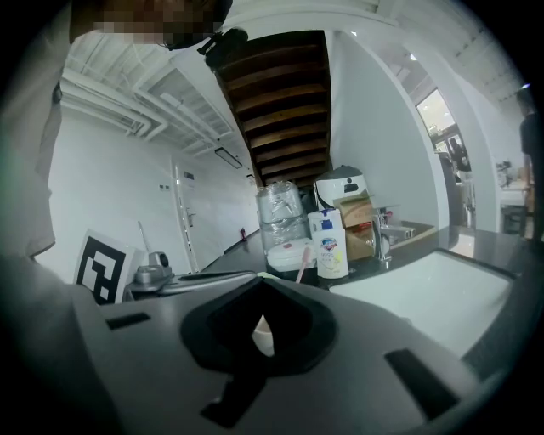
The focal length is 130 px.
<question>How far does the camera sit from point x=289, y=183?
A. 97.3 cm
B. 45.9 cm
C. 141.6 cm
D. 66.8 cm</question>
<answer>C</answer>
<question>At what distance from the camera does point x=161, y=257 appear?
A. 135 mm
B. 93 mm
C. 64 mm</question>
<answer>A</answer>
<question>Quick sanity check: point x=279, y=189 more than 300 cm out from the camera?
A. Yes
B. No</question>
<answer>B</answer>
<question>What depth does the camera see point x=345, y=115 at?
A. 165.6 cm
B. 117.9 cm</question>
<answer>B</answer>
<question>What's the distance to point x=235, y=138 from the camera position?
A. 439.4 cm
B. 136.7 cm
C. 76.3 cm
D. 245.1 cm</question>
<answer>D</answer>
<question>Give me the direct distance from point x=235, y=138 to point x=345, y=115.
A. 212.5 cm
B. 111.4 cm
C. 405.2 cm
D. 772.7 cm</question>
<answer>A</answer>
